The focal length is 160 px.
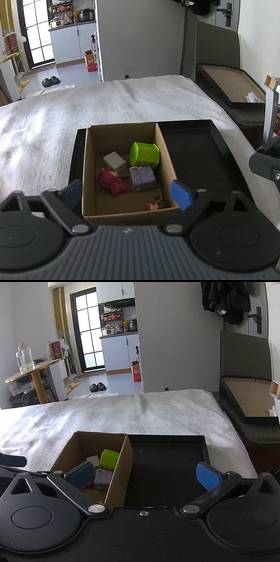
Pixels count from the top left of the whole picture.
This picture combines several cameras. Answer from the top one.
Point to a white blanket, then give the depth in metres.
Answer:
[43,129], 0.480 metres

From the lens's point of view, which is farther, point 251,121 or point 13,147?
point 251,121

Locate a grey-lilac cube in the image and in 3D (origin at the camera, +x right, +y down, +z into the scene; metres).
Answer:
(143, 178), at (0.006, 0.073, 0.300)

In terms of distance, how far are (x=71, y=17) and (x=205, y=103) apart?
2735 millimetres

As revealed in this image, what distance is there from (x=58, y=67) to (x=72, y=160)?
2.638 meters

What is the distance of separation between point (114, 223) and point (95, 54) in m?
2.016

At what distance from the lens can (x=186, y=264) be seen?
0.039 metres

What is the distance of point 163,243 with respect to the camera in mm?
50

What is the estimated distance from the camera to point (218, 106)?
572mm

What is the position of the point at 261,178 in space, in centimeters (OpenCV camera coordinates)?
(34.5, 10.4, 34.3)

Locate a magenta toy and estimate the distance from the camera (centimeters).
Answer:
[111, 181], 30.2 centimeters

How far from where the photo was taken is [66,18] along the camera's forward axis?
1.863 m

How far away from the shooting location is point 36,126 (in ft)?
1.605

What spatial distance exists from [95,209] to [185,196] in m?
0.227

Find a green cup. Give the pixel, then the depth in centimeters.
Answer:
[145, 154], 30.9 centimeters

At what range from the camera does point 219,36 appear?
746mm

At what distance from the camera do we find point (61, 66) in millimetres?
2296

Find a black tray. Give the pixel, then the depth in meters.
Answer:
(200, 155), 0.403 meters

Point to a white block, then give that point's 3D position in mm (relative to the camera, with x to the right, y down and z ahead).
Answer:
(114,163), at (-54, 51, 340)

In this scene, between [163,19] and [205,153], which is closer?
[205,153]

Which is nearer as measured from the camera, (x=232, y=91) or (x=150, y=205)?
(x=150, y=205)

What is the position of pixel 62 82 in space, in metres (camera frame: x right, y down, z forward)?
(-0.990, -0.759, 1.823)

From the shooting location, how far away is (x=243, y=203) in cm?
7.5
